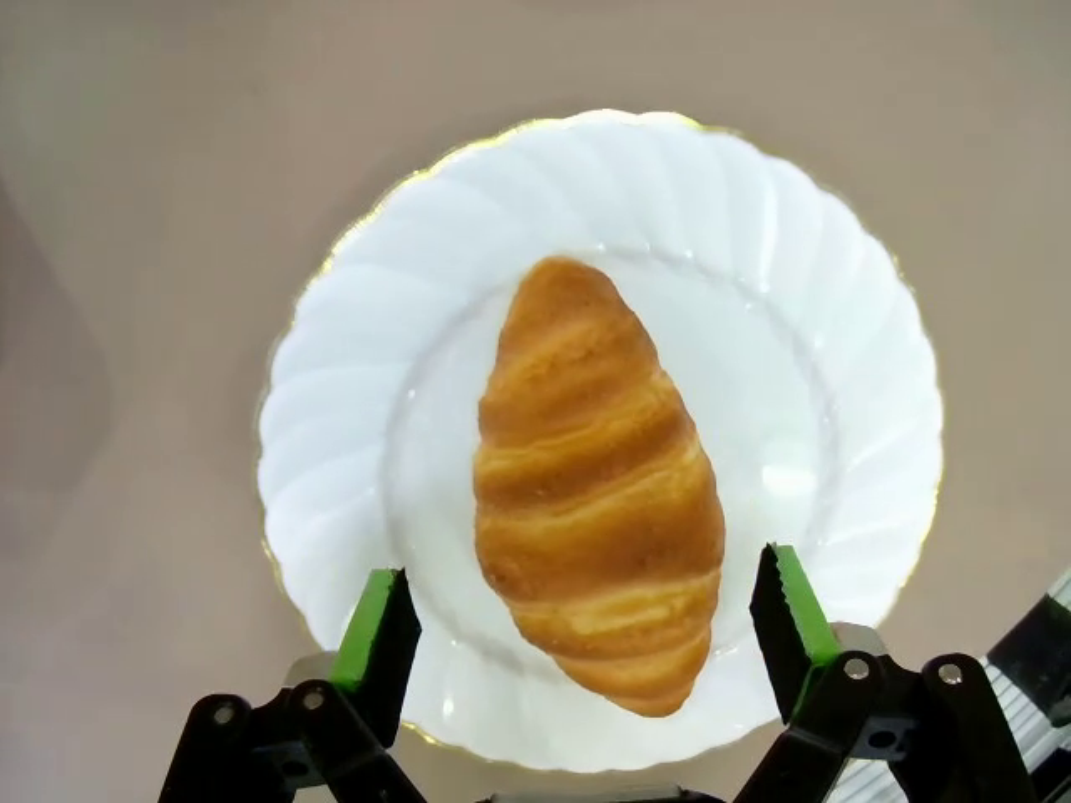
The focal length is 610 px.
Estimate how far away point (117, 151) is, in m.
0.158
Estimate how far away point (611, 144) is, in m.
0.154
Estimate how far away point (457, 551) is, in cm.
18.3
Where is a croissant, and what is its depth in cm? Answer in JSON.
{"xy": [599, 526], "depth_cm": 14.6}
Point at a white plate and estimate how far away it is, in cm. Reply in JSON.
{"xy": [778, 313], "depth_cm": 17.0}
